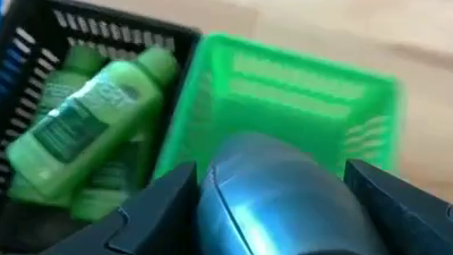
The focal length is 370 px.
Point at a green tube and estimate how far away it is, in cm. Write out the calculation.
Location: (56, 154)
Opposite edges: (27, 180), (173, 58)
Size in the image = sqrt((173 - 27)^2 + (180 - 58)^2) = 190 px
Real size: about 9.7 cm
Distance from the camera = focal length * real size / size in the image = 370 * 9.7 / 190 = 18.9 cm
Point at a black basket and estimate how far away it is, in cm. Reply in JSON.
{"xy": [50, 23], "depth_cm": 22.5}
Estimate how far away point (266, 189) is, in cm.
7.5
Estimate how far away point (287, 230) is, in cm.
6.3
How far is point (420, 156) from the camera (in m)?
0.254
